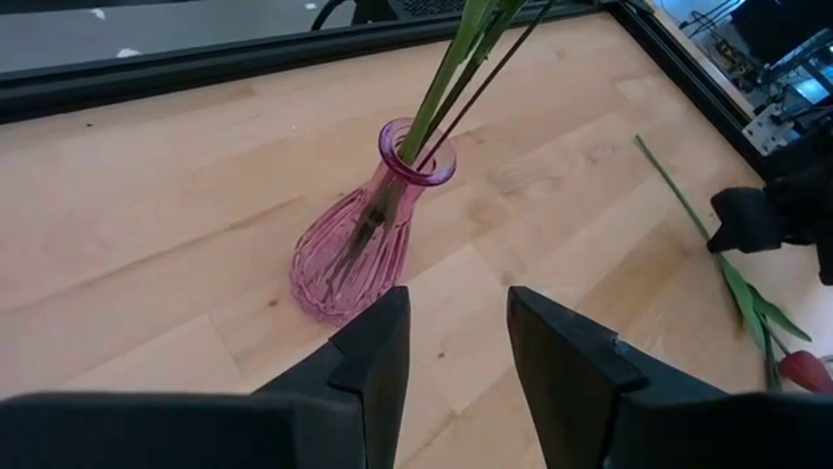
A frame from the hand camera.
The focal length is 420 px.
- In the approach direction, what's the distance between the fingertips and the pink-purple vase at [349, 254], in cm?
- The pink-purple vase at [349, 254]: 11.8 centimeters.
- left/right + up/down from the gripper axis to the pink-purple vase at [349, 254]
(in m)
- Move the gripper 0.049 meters left and 0.032 meters down.
